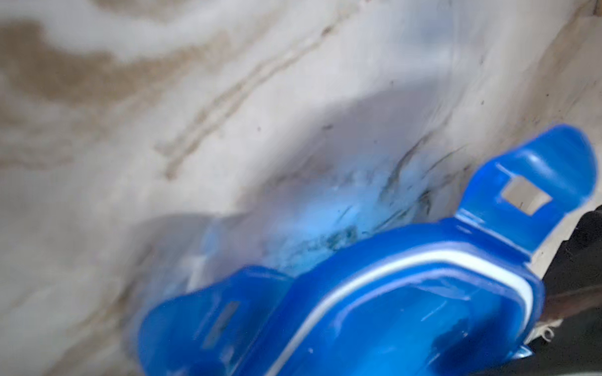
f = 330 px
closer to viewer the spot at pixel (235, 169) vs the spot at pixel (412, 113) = spot at pixel (235, 169)
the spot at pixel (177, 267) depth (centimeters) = 6.5
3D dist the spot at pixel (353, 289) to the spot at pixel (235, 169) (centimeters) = 3.4
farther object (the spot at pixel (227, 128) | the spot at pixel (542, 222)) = spot at pixel (542, 222)
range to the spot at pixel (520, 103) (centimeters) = 12.9
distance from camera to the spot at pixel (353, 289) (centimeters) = 7.0
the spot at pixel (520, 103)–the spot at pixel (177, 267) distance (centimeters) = 13.0
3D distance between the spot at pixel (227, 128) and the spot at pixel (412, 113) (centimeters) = 5.3
